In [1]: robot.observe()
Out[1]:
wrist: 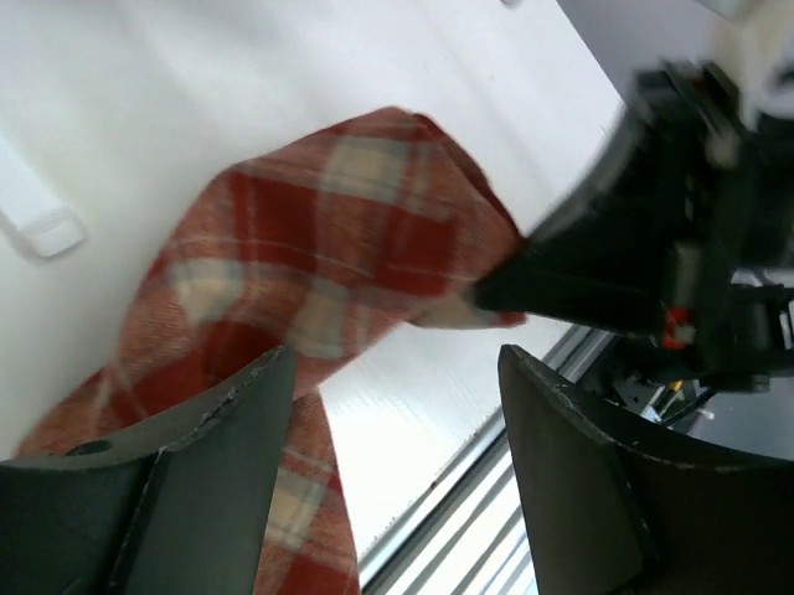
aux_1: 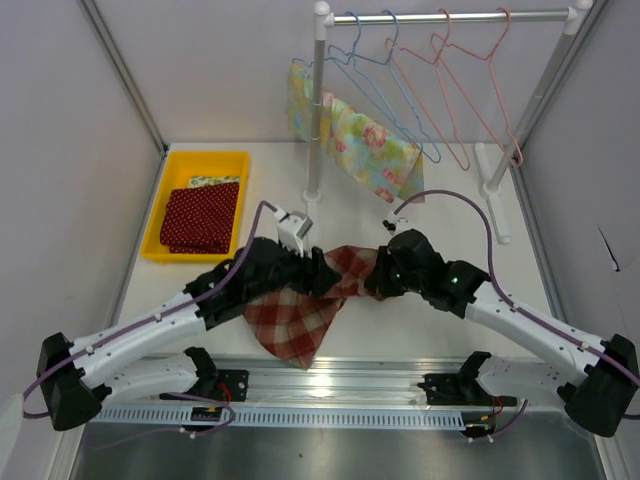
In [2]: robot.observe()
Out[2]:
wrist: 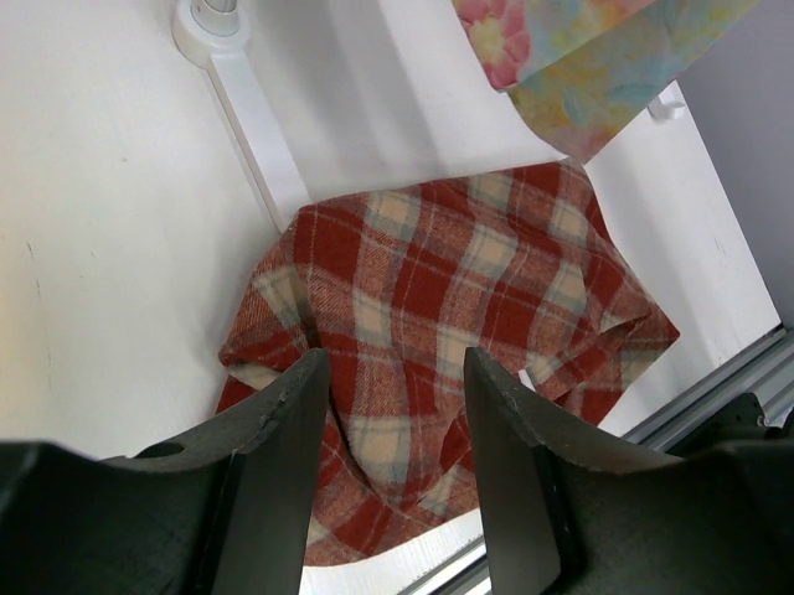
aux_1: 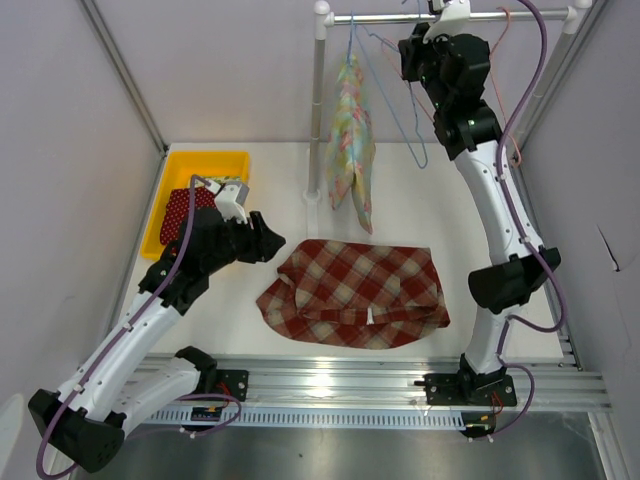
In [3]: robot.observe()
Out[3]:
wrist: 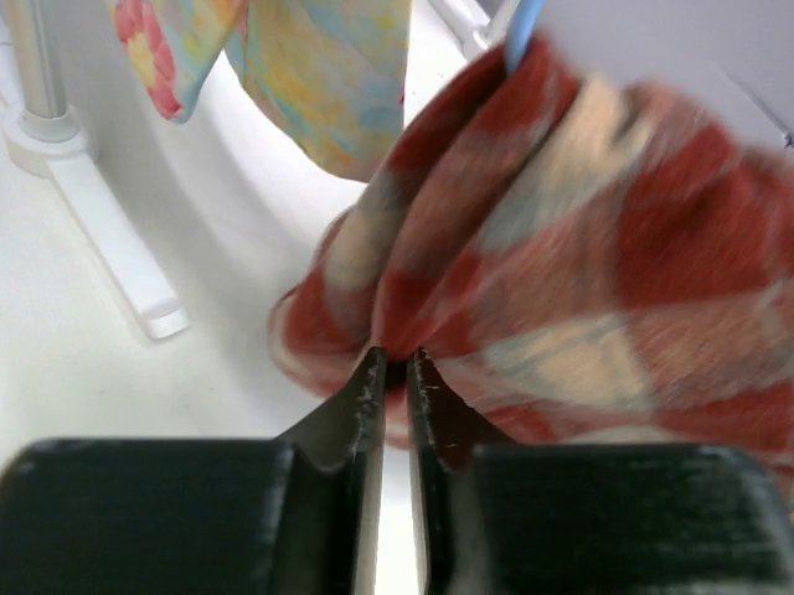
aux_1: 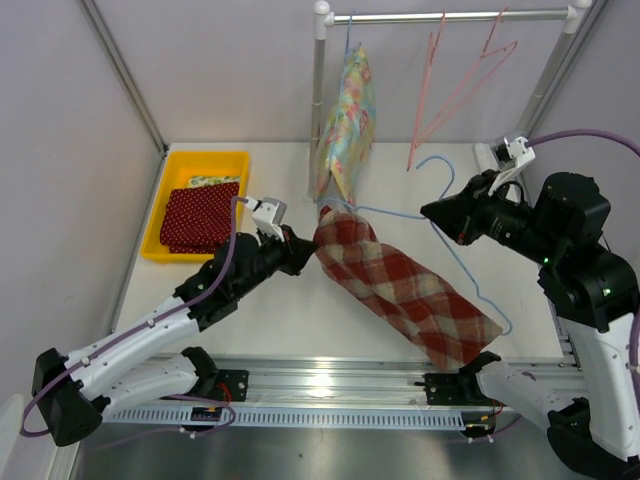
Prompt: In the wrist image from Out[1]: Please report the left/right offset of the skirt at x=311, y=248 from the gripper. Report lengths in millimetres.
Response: left 46 millimetres

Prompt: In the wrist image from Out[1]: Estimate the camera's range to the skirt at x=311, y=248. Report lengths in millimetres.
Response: 265 millimetres

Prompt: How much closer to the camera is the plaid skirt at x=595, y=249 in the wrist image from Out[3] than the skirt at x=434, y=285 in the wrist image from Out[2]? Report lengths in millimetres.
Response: 256 millimetres

